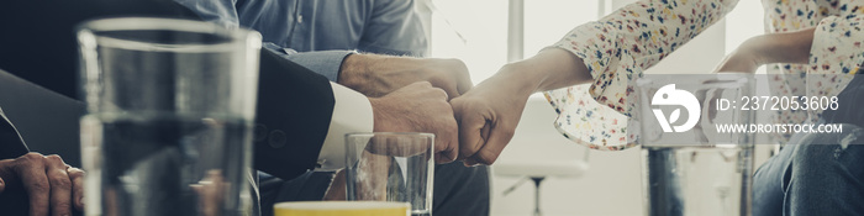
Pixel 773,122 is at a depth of 2.0 meters.
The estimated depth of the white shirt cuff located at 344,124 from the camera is 1.4 meters.
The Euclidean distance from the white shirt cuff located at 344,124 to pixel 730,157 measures 0.5 meters.
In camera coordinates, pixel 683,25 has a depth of 1.8 meters.
